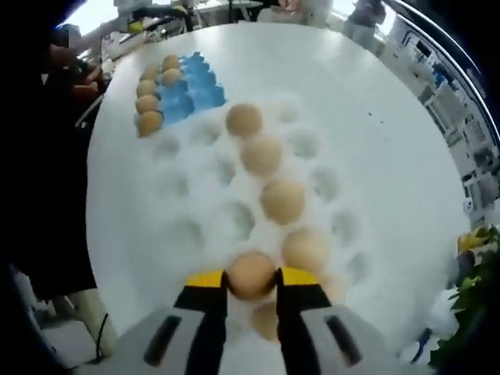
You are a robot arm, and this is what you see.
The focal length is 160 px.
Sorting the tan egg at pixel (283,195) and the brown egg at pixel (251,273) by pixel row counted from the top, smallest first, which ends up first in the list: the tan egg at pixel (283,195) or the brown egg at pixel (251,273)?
the tan egg

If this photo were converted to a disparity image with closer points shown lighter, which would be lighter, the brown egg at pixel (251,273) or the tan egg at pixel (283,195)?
the brown egg

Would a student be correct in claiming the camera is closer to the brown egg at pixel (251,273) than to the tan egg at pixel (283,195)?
yes

